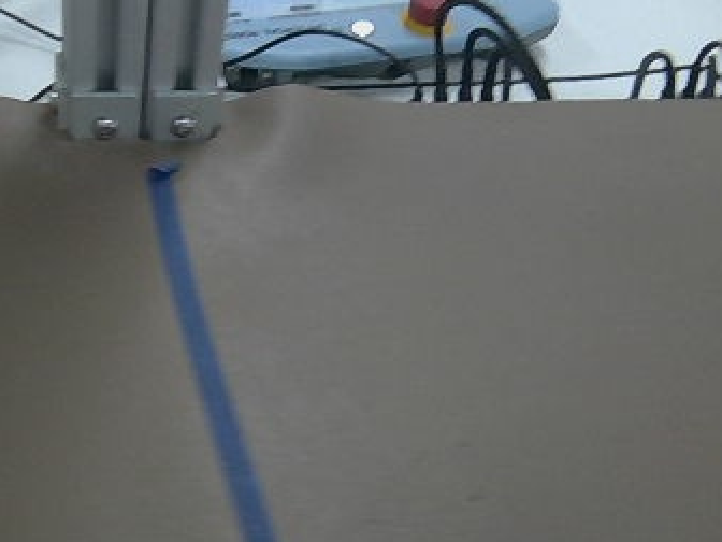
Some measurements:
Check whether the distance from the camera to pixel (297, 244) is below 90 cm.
yes

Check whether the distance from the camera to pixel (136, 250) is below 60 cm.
yes

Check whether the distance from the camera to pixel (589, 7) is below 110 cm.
yes

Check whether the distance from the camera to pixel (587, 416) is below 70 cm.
yes

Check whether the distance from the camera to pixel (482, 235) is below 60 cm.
yes

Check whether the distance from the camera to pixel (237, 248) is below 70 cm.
yes

